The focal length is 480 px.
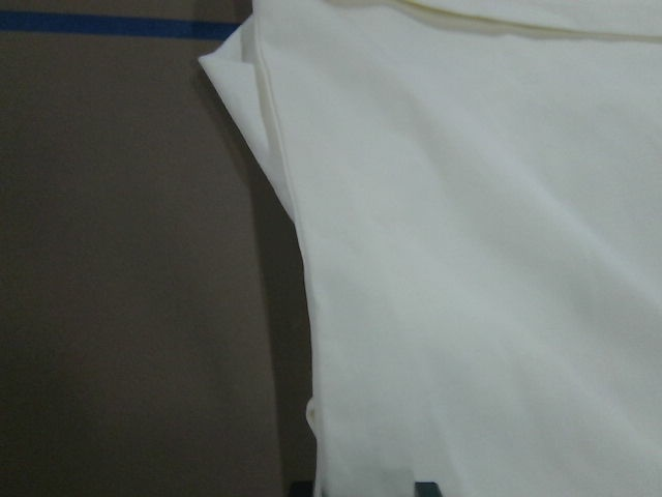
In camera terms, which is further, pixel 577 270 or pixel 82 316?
pixel 577 270

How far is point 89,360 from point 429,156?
17.4 centimetres

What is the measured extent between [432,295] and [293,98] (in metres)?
0.111

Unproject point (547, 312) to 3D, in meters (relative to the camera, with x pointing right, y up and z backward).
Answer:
(0.101, -0.028, -0.224)

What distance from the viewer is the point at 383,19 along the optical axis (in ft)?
0.816

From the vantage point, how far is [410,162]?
9.03 inches

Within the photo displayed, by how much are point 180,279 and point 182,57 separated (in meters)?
0.110

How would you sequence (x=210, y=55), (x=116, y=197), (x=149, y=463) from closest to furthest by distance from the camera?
1. (x=149, y=463)
2. (x=116, y=197)
3. (x=210, y=55)

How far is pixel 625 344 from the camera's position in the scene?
0.223 meters

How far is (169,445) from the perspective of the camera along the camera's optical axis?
7.54 inches

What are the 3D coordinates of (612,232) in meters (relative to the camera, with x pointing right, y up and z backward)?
(0.141, 0.009, -0.241)

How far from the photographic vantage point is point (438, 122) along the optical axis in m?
0.231

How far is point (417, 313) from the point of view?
0.675 ft

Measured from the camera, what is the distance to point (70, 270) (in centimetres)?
20.1

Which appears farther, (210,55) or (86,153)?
(210,55)

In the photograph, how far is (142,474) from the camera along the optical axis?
0.188 metres

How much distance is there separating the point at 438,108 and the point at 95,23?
0.561 ft

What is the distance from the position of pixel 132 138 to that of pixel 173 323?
8.7 centimetres

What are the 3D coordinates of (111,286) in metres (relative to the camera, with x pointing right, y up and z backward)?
(-0.093, -0.015, -0.202)

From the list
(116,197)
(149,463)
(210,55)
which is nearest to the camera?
(149,463)

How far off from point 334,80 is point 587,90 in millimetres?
140

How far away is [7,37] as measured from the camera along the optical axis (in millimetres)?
222
